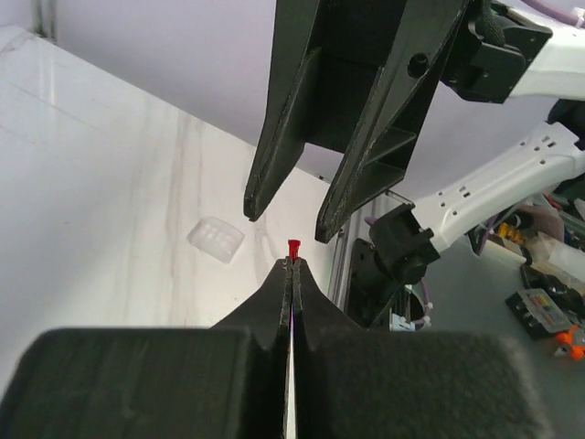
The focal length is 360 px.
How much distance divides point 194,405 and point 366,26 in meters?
0.169

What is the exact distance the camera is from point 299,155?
182 mm

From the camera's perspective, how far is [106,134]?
1.825 ft

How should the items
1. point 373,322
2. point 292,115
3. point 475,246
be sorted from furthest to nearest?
point 475,246 > point 373,322 > point 292,115

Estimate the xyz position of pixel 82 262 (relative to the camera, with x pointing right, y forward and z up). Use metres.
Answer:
(-0.235, 0.398, -0.046)

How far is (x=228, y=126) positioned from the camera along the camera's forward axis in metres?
0.734

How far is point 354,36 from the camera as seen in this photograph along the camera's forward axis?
0.532ft

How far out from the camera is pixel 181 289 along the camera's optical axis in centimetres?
42.5

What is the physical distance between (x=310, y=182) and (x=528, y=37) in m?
0.470

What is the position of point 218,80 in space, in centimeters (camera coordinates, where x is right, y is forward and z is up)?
(-14.2, 67.9, 26.9)

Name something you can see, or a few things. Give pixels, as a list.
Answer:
- tiny red fuse (293, 248)

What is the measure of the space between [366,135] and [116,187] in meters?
0.444

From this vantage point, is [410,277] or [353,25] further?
[410,277]

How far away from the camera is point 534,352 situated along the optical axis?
2.035 feet

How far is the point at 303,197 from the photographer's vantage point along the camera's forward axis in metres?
0.649

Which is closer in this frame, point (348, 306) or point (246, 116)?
point (348, 306)

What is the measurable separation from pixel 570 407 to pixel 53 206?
0.812m

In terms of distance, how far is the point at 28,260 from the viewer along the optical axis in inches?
14.73
